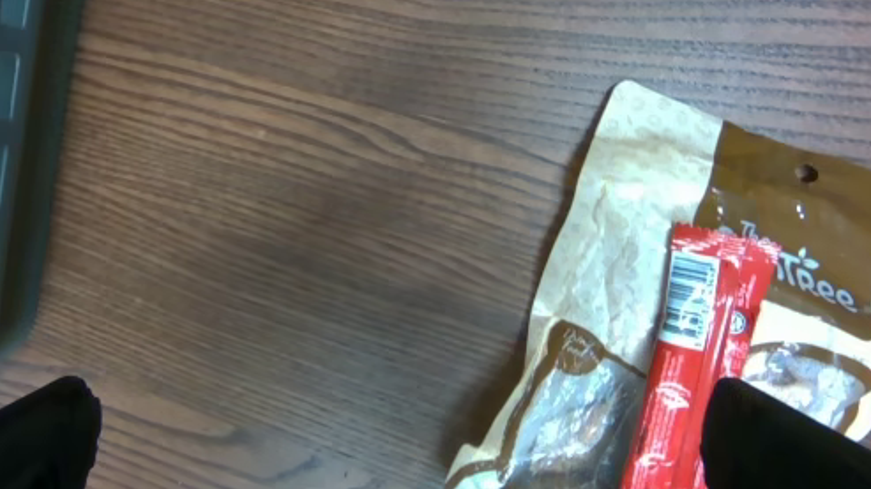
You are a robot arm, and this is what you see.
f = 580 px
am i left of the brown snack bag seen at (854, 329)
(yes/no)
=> Yes
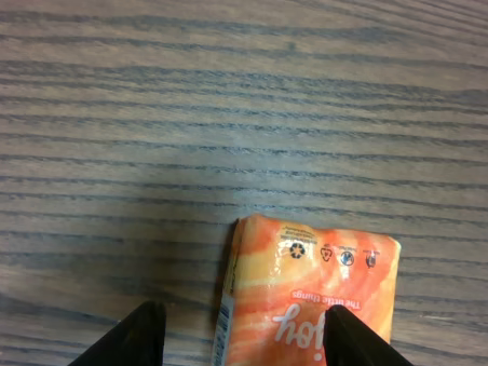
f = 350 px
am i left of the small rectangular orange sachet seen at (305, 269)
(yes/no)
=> Yes
